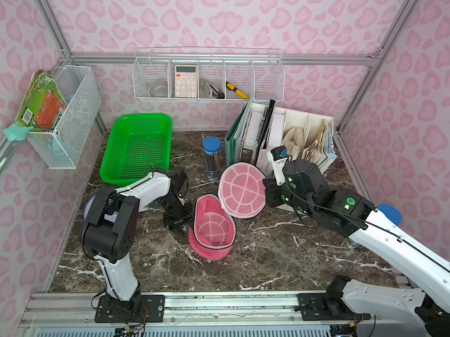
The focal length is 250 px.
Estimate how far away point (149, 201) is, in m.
0.605
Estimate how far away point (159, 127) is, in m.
1.208
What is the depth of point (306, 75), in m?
1.055
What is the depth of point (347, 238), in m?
0.477
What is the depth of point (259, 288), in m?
0.786
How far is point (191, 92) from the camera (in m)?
0.971
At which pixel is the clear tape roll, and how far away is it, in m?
(158, 90), 0.945 m
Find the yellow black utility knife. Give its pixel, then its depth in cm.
(229, 85), 100.6 cm
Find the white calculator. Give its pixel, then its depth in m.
(185, 77), 0.961 m
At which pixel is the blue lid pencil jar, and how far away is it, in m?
(211, 145), 0.906 m
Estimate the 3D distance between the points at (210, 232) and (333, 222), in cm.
52.1
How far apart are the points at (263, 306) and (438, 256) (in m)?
0.501
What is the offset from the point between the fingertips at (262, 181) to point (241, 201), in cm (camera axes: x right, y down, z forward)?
-5.6, 6.8, 4.4
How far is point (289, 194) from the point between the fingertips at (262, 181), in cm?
14.6
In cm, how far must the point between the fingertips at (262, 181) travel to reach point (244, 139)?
18.3
